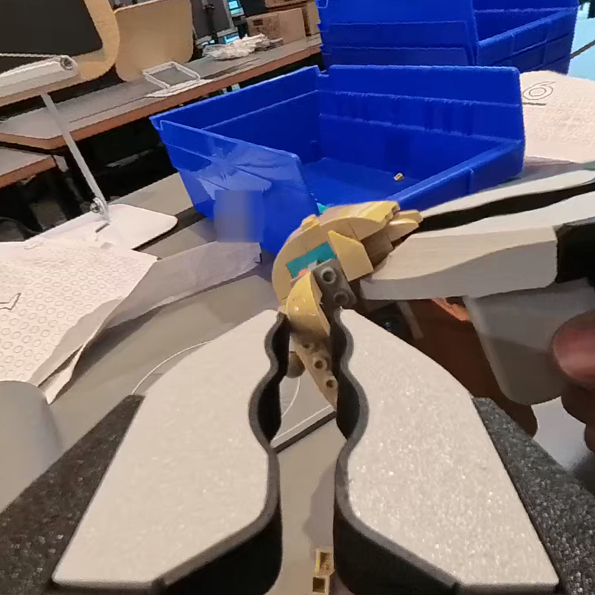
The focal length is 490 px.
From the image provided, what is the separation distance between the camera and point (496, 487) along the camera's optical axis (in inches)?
2.82

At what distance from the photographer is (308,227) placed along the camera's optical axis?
0.154 m

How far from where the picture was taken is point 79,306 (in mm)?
368

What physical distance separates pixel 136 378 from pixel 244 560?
0.276 meters

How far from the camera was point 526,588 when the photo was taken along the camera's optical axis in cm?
5.7

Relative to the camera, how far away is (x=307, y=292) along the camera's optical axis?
13.8cm

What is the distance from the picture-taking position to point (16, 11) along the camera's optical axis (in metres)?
0.517

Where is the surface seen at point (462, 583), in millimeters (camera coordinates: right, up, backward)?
(21, -37, -58)

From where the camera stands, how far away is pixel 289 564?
19.2 centimetres

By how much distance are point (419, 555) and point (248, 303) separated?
324mm

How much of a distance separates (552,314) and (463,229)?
0.036m

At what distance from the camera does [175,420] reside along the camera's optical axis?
0.087m

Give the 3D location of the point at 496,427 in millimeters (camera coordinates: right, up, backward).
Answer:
(36, -24, -84)

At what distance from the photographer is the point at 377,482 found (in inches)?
2.88

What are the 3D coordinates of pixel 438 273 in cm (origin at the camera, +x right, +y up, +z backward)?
(4.0, 0.6, -13.7)
